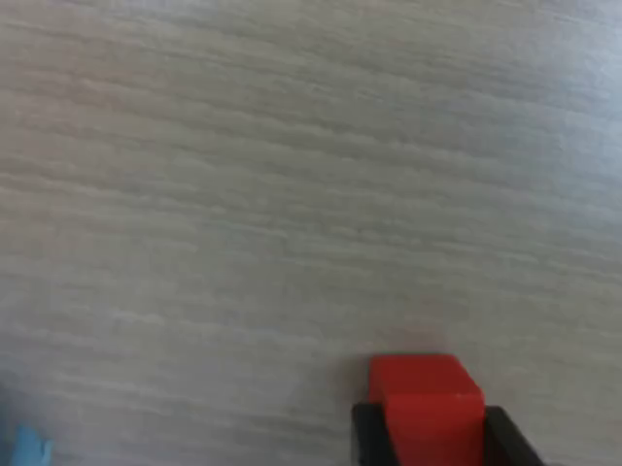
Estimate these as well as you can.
### Determine whether the spot at pixel (472, 343) is positioned at a distance of less than 8 cm from the camera. (yes/no)
no

### Please determine how far apart the spot at pixel (85, 84) and the spot at pixel (455, 131) are. (Unit: cm) Leave out the unit.
9.9

### depth from camera for the spot at pixel (475, 104)
(Unit: cm) Leave out the unit.
16.3

